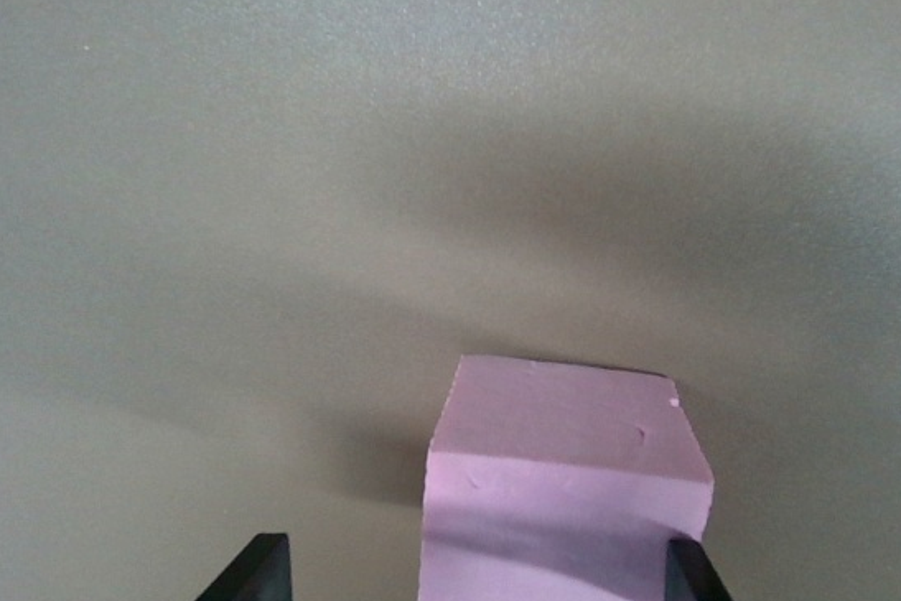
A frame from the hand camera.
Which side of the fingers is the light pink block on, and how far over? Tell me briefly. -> For the light pink block: 2.1cm right.
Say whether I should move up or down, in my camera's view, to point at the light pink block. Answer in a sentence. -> The answer is up.
